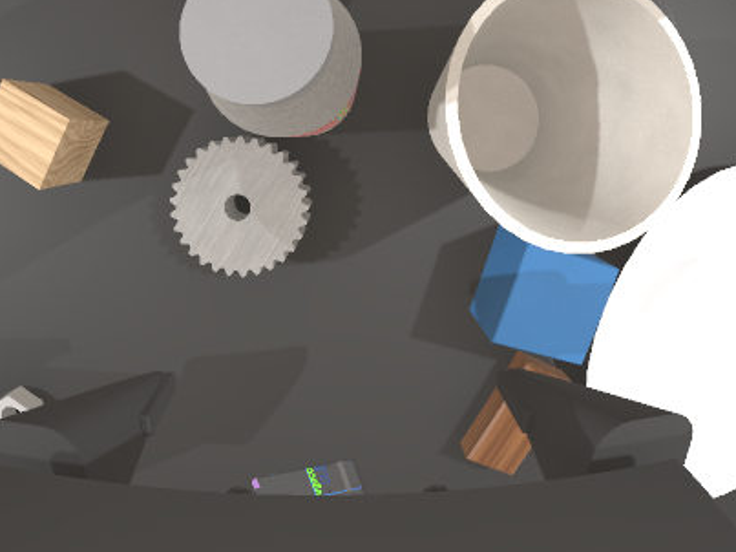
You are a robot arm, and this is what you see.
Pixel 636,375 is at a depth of 25.5 centimetres.
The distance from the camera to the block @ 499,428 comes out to 24.6 centimetres.
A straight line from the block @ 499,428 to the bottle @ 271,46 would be 20.5 centimetres long.
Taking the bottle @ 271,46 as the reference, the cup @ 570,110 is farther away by 10.0 centimetres.
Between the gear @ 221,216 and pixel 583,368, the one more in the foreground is the gear @ 221,216.
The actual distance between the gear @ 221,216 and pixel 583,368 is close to 18.7 centimetres.
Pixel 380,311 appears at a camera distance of 24.8 centimetres.
